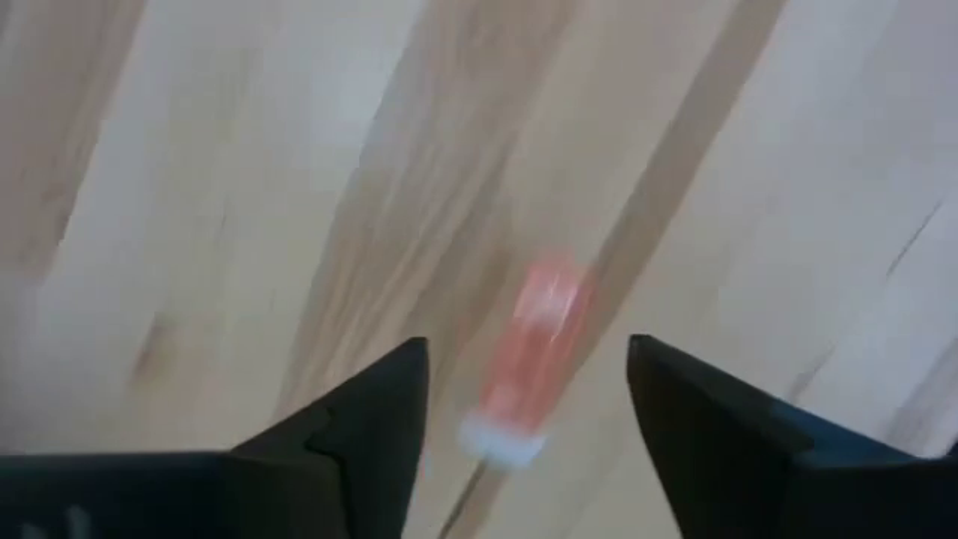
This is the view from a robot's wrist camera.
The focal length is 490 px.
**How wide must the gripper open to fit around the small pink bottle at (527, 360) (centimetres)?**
about 2.5 cm

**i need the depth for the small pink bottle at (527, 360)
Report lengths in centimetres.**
about 17.3 cm

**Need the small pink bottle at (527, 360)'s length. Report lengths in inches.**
about 3.1 in

